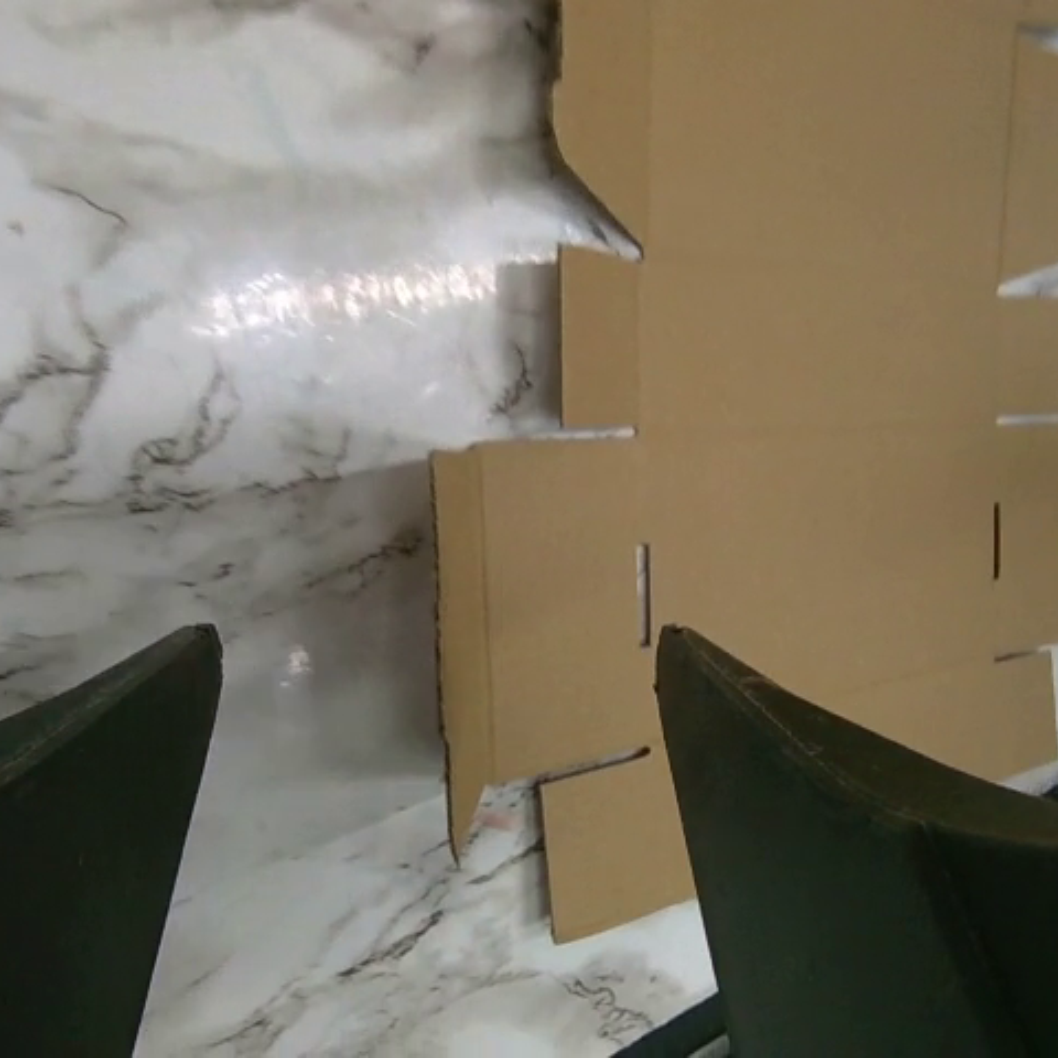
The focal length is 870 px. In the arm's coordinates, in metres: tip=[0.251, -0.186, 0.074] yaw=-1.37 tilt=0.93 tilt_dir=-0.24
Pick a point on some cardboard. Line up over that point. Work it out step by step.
Cardboard: pixel (834, 175)
Going straight down, the gripper lands at: (312, 603)
Gap right in the image ≈ 0.173 m
Gap up in the image ≈ 0.127 m
Image right, in the arm's axes = (cos(yaw), sin(yaw)) = (cos(-1.37), sin(-1.37)) = (0.199, -0.980)
Image up, in the arm's axes = (-sin(yaw), cos(yaw)) = (0.980, 0.199)
Move = gap right × image right + gap up × image up = 0.173 × (0.199, -0.980) + 0.127 × (0.980, 0.199) = (0.159, -0.144) m
New position = tip + move = (0.251, -0.186) + (0.159, -0.144) = (0.410, -0.330) m
Distance to move = √(0.159² + (-0.144)²) = 0.215 m
Lined up before the move (within 0.02 m)? 0.215 ≥ 0.02, so no
